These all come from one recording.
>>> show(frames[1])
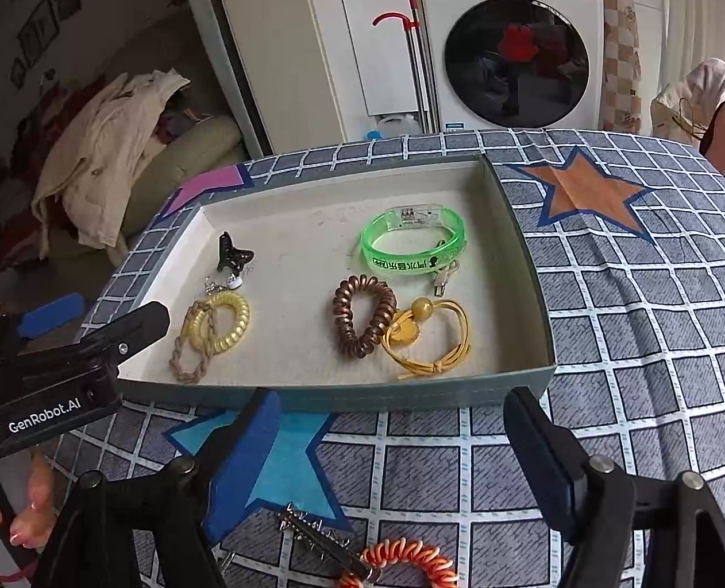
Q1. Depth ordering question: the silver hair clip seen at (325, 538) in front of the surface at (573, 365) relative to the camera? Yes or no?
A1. Yes.

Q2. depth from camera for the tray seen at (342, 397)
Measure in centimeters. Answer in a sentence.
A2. The tray seen at (342, 397) has a depth from the camera of 17 centimeters.

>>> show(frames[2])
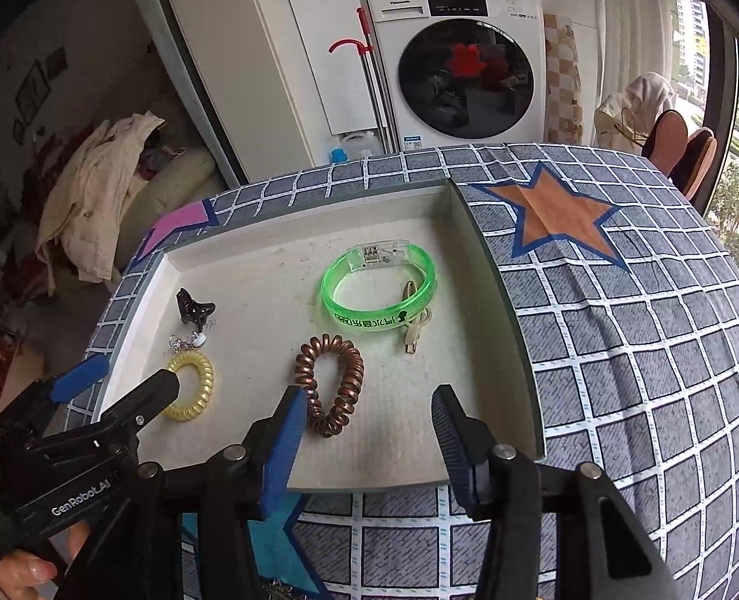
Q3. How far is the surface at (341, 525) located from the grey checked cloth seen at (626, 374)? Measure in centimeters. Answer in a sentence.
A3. Measured in 3D, the distance from the surface at (341, 525) to the grey checked cloth seen at (626, 374) is 18 centimeters.

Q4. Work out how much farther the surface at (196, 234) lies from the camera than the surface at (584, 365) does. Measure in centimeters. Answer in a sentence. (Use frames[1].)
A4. Along the depth axis, the surface at (196, 234) lies beyond the surface at (584, 365) by 17 centimeters.

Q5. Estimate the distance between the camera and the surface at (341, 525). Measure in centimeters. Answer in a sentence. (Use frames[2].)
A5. The surface at (341, 525) has a depth from the camera of 12 centimeters.

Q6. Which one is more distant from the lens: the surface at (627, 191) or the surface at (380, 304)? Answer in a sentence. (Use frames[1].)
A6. Seen from the camera, of the surface at (627, 191) and the surface at (380, 304) the further one is the surface at (627, 191).

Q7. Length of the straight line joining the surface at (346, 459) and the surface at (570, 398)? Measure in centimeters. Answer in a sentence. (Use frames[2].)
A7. The direct distance between the surface at (346, 459) and the surface at (570, 398) works out to 13 centimeters.

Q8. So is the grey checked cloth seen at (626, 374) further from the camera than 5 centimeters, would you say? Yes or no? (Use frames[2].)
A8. Yes.

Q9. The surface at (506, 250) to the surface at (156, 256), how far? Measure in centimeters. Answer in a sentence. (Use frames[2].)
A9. Going straight from the surface at (506, 250) to the surface at (156, 256) covers 42 centimeters.

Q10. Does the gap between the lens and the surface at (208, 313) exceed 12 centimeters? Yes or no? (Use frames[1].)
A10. Yes.

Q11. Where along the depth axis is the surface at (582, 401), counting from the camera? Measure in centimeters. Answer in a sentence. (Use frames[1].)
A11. The surface at (582, 401) appears at a camera distance of 16 centimeters.

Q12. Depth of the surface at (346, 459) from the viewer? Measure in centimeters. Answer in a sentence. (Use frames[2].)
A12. From the look of it, the surface at (346, 459) is 15 centimeters from the camera.

